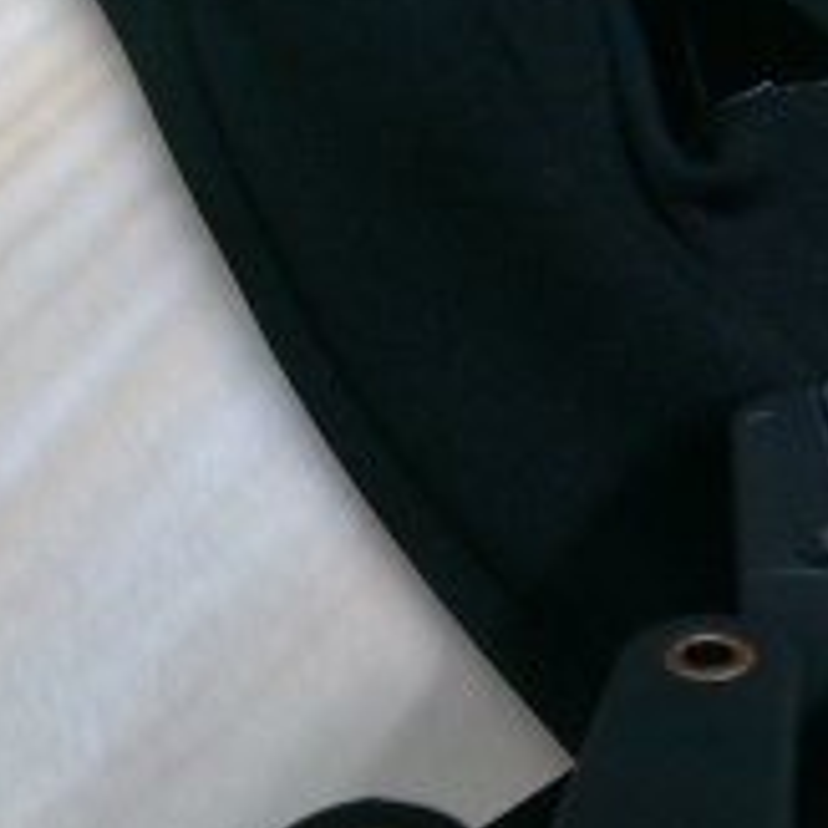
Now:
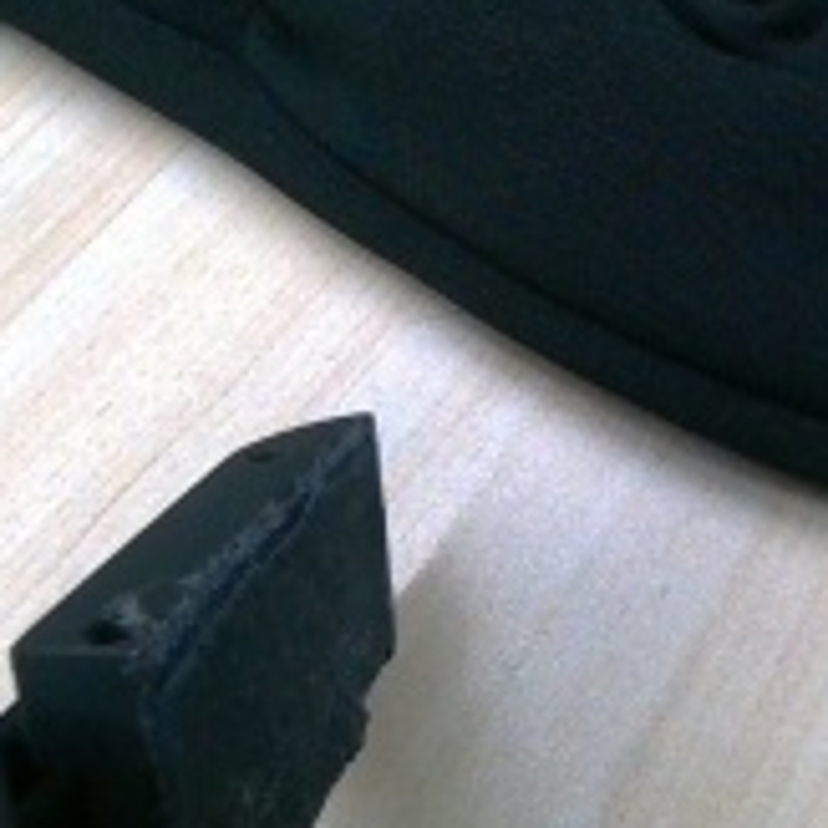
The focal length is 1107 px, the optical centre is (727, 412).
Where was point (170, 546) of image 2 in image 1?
on the gripper
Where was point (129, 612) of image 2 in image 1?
on the gripper
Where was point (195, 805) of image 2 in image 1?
on the gripper
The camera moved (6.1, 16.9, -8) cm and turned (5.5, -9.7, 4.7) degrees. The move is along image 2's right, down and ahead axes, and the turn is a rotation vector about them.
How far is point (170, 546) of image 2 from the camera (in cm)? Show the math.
Same point in image 1: it moves with the camera, so can't triangulate
Estimated depth ~ 7.0 cm
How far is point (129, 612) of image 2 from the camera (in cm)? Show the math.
Same point in image 1: it moves with the camera, so can't triangulate
Estimated depth ~ 6.3 cm
